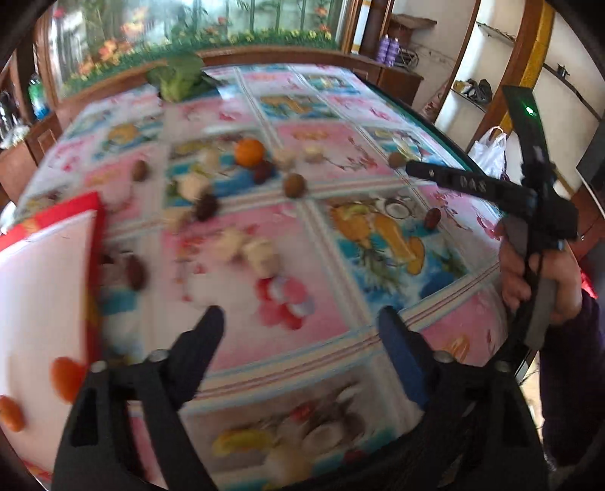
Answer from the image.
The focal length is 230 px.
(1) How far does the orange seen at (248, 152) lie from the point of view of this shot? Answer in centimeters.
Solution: Approx. 21.5 cm
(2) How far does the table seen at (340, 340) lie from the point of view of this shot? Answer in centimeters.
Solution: Approx. 14.5 cm
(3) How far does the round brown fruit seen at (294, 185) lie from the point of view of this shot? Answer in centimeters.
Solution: Approx. 20.2 cm
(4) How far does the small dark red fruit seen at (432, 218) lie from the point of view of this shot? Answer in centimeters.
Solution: Approx. 21.3 cm
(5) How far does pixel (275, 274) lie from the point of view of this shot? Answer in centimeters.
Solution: Approx. 16.8 cm
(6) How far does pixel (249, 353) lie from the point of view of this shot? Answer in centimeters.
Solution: Approx. 13.4 cm
